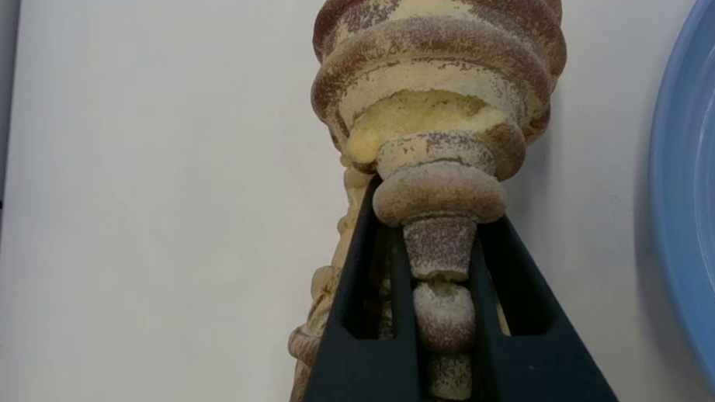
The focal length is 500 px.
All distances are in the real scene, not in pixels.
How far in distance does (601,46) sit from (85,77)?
20.7cm

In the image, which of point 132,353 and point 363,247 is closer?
point 363,247

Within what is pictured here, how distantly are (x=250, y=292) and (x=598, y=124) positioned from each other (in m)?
0.136

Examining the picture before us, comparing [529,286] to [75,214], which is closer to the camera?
[529,286]

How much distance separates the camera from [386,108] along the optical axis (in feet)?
0.324

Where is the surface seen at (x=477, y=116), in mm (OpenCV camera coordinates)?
(23, -16, 96)

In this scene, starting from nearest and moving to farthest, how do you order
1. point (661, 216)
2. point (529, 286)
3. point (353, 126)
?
point (529, 286) < point (353, 126) < point (661, 216)

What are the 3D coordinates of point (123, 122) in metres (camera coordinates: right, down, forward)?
(-0.097, -0.033, 0.215)

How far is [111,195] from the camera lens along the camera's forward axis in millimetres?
214

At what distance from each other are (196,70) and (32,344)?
13.5cm

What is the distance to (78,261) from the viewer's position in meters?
0.216

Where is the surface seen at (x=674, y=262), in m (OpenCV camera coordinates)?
(0.084, 0.016, 0.127)

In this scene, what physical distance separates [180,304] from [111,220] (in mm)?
48

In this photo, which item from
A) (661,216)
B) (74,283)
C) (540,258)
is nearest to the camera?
(661,216)

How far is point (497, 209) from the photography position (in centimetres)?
9.0

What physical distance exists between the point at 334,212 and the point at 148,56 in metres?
0.106

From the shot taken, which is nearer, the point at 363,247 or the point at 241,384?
the point at 363,247

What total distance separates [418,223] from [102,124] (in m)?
0.179

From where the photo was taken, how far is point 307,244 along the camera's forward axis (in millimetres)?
185

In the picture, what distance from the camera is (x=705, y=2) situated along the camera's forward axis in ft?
0.420

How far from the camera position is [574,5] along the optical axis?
0.534ft

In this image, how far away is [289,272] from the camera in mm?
186

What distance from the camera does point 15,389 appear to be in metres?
0.220
